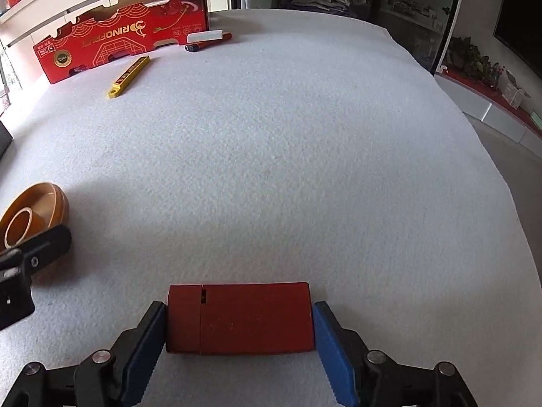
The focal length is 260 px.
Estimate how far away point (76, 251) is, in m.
0.144
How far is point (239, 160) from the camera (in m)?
0.172
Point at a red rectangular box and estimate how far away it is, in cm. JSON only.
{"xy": [238, 318], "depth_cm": 11.0}
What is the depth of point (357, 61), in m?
0.260
